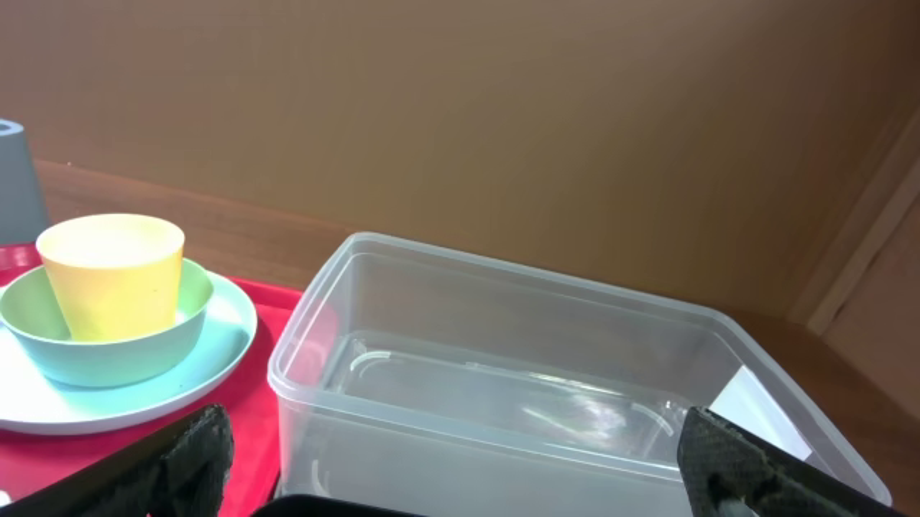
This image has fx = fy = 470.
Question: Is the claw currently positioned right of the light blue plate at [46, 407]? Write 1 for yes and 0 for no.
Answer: 1

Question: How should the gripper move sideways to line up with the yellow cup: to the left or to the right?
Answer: Left

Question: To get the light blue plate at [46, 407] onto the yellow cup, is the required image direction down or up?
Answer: Up

